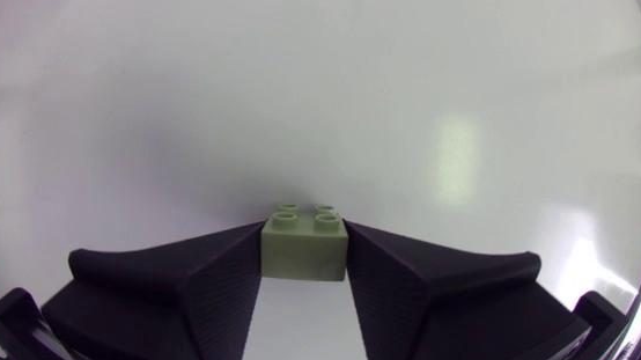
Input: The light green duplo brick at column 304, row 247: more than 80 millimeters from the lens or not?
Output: yes
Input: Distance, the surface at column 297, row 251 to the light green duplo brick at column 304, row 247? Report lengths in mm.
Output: 4
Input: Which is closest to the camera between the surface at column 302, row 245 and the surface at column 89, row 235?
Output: surface at column 302, row 245
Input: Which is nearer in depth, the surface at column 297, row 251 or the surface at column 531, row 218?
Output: surface at column 297, row 251
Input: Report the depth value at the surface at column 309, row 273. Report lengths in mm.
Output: 125
